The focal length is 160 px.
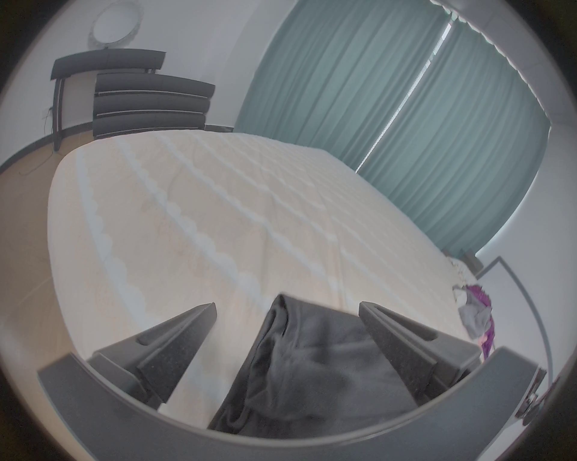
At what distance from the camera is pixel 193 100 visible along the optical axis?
1.16 metres

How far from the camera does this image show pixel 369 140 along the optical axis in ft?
4.08

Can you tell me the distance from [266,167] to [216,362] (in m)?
0.34

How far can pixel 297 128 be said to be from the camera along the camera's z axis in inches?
61.15

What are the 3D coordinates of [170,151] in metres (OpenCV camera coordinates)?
(-0.199, -0.135, 0.210)

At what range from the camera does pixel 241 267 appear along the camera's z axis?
0.14 m

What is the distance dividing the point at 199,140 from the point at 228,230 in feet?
0.84

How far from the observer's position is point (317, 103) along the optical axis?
1336mm

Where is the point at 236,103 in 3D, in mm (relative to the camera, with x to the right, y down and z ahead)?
(-655, -1646, 1609)

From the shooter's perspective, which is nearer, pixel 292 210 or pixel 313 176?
pixel 292 210

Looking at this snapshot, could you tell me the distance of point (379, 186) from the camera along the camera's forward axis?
51.42 inches

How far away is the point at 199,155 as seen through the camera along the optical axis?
244 mm

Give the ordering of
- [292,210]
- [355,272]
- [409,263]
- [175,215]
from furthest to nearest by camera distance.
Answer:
[409,263] → [292,210] → [355,272] → [175,215]

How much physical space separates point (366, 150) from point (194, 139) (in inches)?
59.63

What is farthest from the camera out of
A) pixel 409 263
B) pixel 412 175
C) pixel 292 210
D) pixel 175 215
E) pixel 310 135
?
pixel 310 135

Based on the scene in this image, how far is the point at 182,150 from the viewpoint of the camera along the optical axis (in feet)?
0.75

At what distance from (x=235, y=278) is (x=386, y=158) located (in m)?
1.58

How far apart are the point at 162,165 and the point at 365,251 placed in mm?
373

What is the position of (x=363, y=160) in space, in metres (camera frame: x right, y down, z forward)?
(0.735, -0.683, 1.347)

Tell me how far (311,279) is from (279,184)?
203 mm

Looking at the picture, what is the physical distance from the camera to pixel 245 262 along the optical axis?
14.6 cm

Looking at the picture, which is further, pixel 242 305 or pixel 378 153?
pixel 378 153
